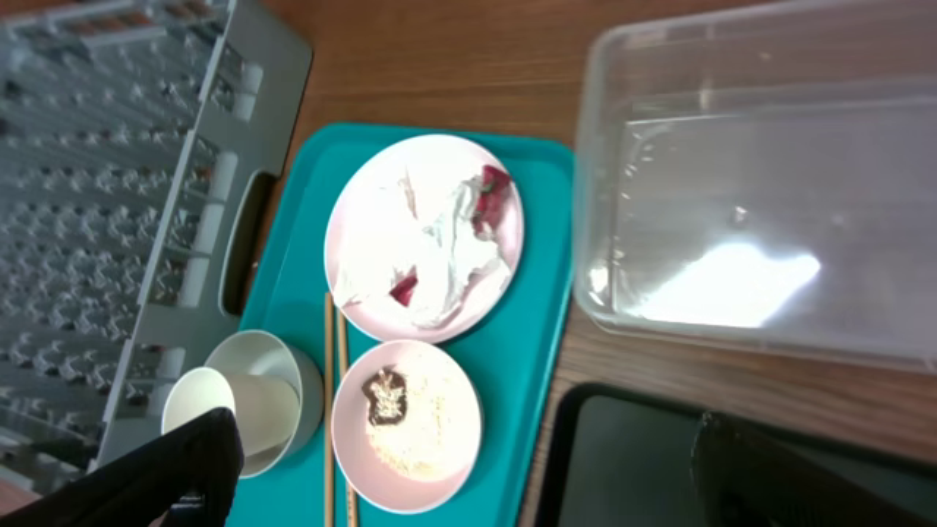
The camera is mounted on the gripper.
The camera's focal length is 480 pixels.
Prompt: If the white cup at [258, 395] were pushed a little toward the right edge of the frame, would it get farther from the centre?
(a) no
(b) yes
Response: a

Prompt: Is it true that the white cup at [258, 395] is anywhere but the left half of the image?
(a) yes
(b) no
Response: b

